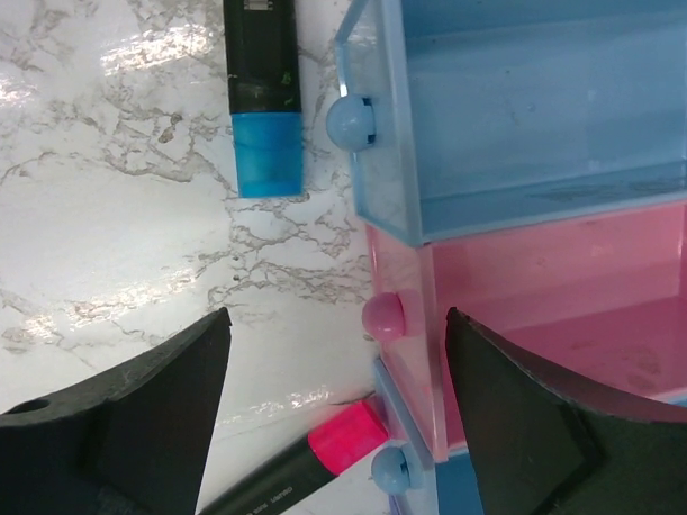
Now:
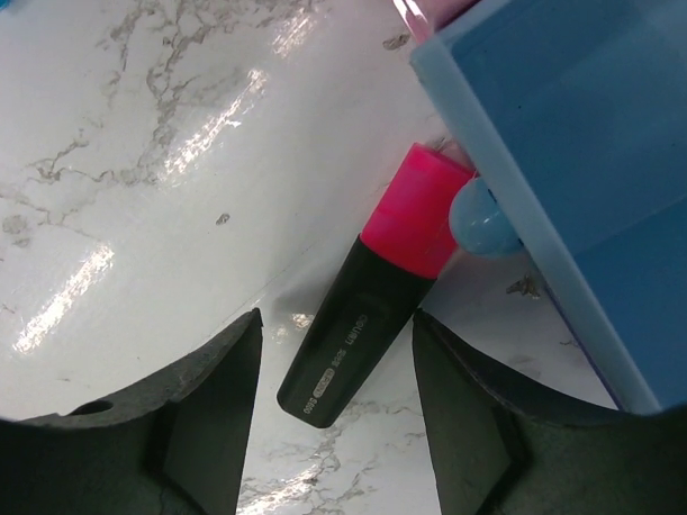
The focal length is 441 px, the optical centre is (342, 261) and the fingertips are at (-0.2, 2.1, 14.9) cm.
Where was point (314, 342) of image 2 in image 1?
[242, 489]
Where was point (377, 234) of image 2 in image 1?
[320, 445]
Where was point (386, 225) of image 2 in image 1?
[327, 443]
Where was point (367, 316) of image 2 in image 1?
[292, 488]
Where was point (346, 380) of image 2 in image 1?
out of view
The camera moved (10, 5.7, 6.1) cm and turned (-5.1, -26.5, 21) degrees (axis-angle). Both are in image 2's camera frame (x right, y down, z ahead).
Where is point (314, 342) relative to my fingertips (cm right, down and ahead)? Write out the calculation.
Match in image 1: (242, 489)
Lens distortion: small
With the camera's turn undone = (242, 489) rotated by (5.1, 26.5, -21) degrees = (528, 433)
Shift in x = 528 − 314 = 214 px
Pixels from centre = 528 − 342 = 186 px
Depth = (focal length × move right − pixels from centre × move ahead) ÷ shift = (441 × 10 − 186 × 6.1) ÷ 214 = (4410 − 1134.6) ÷ 214 = 3275.4 ÷ 214 = 15.3 cm
Right of the camera = (x − centre x) × depth ÷ focal length = (314 − 342) × 15.3 ÷ 441 = -1.0 cm
Down from the camera = (y − centre y) × depth ÷ focal length = (342 − 261) × 15.3 ÷ 441 = 2.8 cm
From the fingertips = (right, down, depth) − fingertips = (-1.0, 2.8, 15.3) − (-0.2, 2.1, 14.9) = (-0.8, 0.7, 0.4) cm
If I closed now, would that point be between the fingertips? yes
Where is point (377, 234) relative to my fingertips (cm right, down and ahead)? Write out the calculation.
Match in image 1: (320, 445)
Lens distortion: small
With the camera's turn undone = (320, 445) rotated by (5.1, 26.5, -21) degrees = (598, 376)
Shift in x = 598 − 377 = 221 px
Pixels from centre = 598 − 342 = 256 px
Depth = (focal length × move right − pixels from centre × move ahead) ÷ shift = (441 × 10 − 256 × 6.1) ÷ 221 = (4410 − 1561.6) ÷ 221 = 2848.4 ÷ 221 = 12.9 cm
Right of the camera = (x − centre x) × depth ÷ focal length = (377 − 342) × 12.9 ÷ 441 = 1.0 cm
Down from the camera = (y − centre y) × depth ÷ focal length = (234 − 261) × 12.9 ÷ 441 = -0.8 cm
From the fingertips = (right, down, depth) − fingertips = (1.0, -0.8, 12.9) − (-0.2, 2.1, 14.9) = (1.2, -2.9, -2.0) cm
If I closed now, would that point be between the fingertips? no
